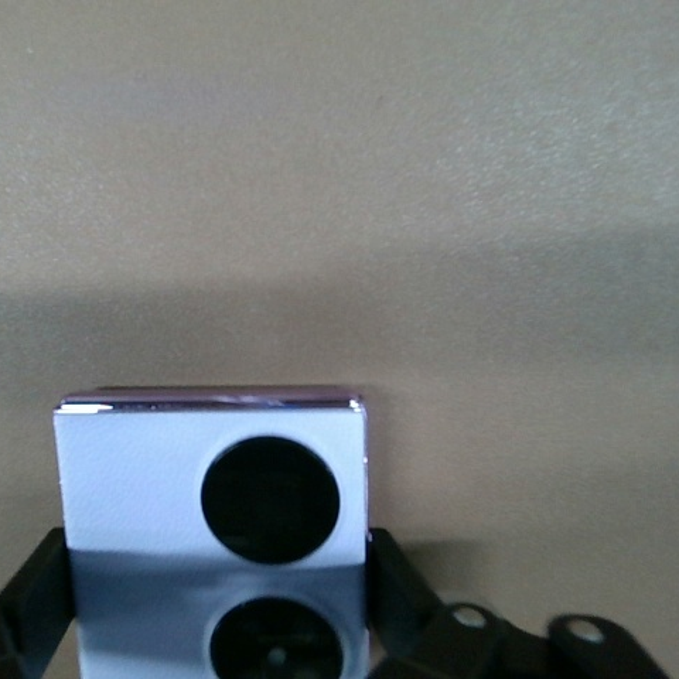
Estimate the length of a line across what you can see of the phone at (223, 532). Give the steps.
Real size ≈ 6.9 cm
Edge pixels: (65, 532), (365, 532)
Size in the image = 365 − 65 = 300 px
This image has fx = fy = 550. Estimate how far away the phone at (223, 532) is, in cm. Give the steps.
Depth = focal length × real size ÷ size in the image = 550 × 6.9 ÷ 300 = 12.7 cm
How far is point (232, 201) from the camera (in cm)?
13.0
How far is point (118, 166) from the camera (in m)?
0.13
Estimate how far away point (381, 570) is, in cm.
12.9
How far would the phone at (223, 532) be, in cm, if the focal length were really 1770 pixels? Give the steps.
Depth = focal length × real size ÷ size in the image = 1770 × 6.9 ÷ 300 = 40.7 cm
